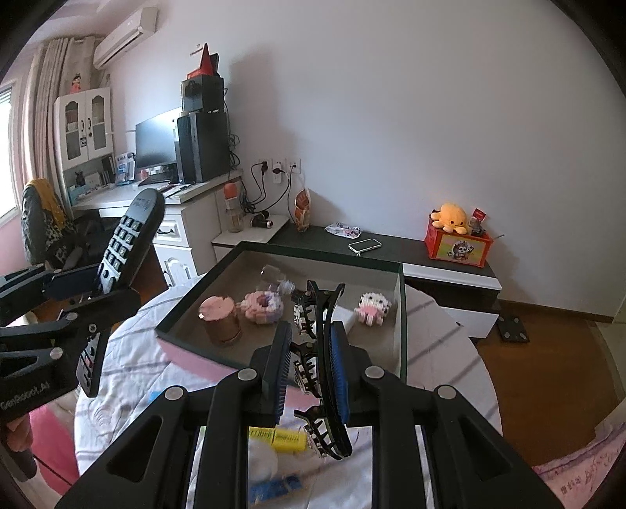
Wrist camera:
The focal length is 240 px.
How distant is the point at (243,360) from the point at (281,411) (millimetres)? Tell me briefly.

Approximately 216 mm.

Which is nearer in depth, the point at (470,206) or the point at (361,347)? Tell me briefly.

The point at (361,347) is in front.

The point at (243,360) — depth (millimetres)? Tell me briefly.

Roughly 267 mm.

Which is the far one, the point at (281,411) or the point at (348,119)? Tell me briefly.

Farther: the point at (348,119)

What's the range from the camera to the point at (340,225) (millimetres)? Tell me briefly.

1321 mm.

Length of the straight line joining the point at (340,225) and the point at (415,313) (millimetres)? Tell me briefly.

Looks like 1035 mm.

